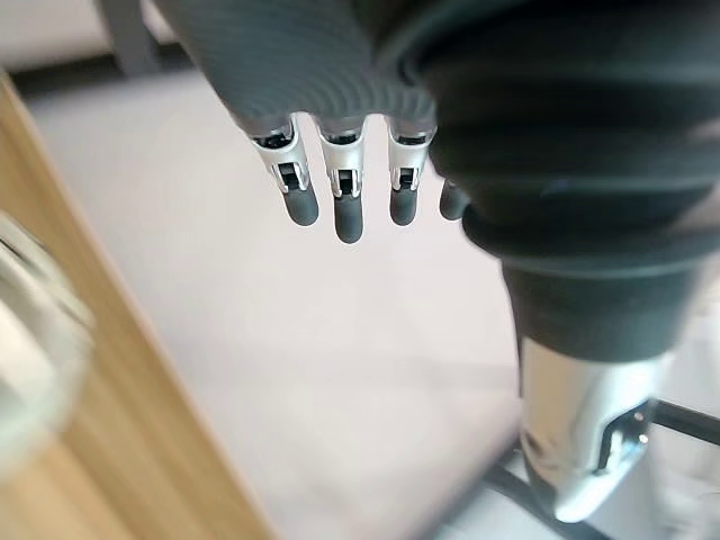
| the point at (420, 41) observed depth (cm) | 4.9 |
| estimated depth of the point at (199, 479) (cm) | 21.6 |
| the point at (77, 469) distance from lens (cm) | 17.8 |
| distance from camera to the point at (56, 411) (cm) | 17.1 |
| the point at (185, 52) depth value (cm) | 23.4 |
